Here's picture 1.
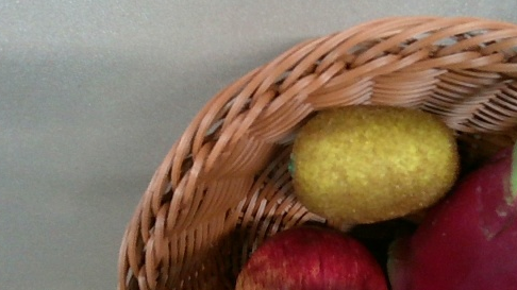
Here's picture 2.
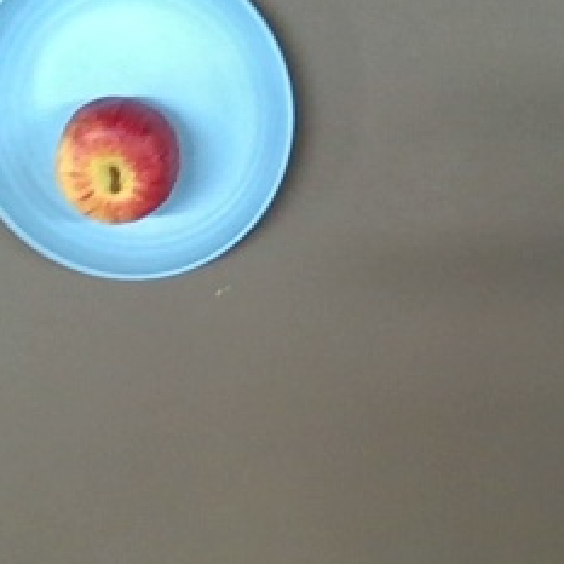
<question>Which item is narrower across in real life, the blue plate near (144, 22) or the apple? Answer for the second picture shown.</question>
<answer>The apple</answer>
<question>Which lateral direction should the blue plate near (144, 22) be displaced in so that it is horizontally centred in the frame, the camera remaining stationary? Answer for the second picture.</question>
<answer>Right</answer>
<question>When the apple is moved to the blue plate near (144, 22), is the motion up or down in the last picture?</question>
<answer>Up</answer>
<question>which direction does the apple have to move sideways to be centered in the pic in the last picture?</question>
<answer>Right</answer>
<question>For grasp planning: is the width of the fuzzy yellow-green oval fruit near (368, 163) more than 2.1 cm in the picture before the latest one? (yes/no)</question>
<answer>Yes</answer>
